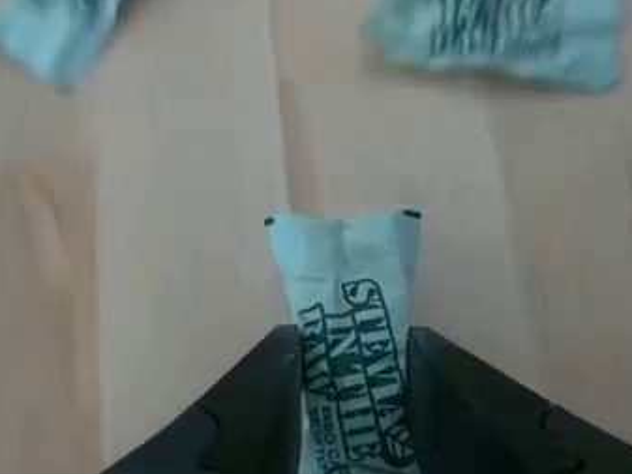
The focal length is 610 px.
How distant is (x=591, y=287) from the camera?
0.406 ft

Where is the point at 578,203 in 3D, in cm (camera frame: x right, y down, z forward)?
(5.5, -0.7, 12.9)

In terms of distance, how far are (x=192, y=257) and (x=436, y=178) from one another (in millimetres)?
55

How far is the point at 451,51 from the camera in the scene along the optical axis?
0.441 ft

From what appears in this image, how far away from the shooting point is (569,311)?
12.3cm

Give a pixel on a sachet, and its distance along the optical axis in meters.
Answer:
[355,364], 0.107 meters

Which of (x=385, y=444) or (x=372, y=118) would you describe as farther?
(x=372, y=118)

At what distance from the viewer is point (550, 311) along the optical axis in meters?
0.123

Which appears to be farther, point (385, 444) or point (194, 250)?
point (194, 250)

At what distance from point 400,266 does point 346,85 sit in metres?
0.049

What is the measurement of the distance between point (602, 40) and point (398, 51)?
4.5 centimetres

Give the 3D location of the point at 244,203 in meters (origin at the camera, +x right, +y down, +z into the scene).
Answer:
(-0.016, -0.007, 0.133)

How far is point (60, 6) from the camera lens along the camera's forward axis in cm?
14.5

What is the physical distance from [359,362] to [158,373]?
4.4 centimetres

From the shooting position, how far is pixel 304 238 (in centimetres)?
11.4

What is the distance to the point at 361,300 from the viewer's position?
109mm

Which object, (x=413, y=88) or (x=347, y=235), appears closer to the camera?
(x=347, y=235)

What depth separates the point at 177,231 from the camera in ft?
0.435
